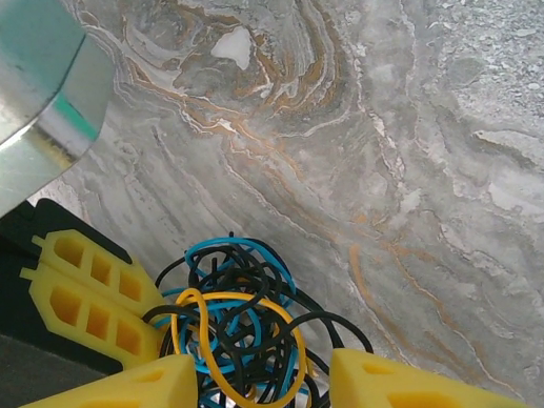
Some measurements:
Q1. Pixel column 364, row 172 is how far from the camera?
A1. 16.1 centimetres.

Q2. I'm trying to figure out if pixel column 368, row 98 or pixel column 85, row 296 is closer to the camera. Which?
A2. Pixel column 85, row 296.

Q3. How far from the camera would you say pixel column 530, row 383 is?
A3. 13.2 centimetres.

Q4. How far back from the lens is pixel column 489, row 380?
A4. 13.6 centimetres.

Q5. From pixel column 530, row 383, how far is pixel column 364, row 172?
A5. 8.9 centimetres.

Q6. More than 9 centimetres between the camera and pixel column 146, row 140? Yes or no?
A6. Yes.

